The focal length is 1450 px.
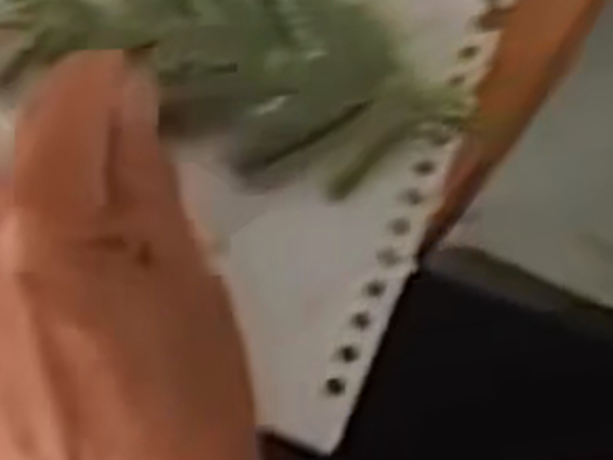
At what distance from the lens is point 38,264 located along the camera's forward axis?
0.260 m

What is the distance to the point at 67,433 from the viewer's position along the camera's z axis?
263 mm

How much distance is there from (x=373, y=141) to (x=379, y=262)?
0.028m

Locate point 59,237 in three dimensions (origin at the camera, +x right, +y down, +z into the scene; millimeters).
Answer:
(-45, 1, 264)

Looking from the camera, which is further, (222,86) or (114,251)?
(222,86)

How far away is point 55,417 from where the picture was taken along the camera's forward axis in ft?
0.863

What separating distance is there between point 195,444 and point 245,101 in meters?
0.103

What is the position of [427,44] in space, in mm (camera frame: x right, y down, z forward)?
(30, -46, 357)

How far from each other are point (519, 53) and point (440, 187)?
0.042m

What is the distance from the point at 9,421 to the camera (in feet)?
0.876

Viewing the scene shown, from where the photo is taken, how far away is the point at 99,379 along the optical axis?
26.4 centimetres

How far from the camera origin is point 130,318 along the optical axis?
267mm

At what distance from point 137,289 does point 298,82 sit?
0.305 ft

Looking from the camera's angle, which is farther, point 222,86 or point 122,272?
point 222,86

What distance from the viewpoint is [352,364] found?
1.073ft

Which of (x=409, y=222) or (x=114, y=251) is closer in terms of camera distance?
(x=114, y=251)

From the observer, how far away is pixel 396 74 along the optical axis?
1.134 feet

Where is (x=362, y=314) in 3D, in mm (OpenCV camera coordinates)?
(13, 19, 331)

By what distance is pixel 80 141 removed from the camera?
0.286 metres

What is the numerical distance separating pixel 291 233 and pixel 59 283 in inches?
3.50

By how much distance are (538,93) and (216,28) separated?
8.1 cm
